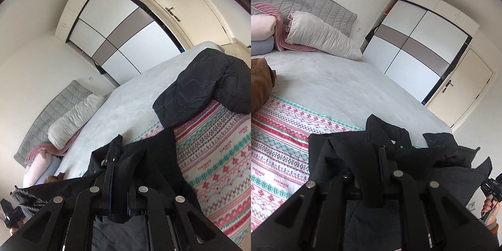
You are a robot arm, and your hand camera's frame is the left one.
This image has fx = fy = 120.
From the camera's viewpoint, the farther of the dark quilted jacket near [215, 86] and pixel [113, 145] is pixel [113, 145].
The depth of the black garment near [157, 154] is 311 mm.
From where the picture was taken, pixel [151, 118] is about 548 mm away.
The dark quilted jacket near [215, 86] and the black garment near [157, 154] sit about 268 mm from each other.
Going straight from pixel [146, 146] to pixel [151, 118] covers 208 mm.
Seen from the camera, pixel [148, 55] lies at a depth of 1718 mm.
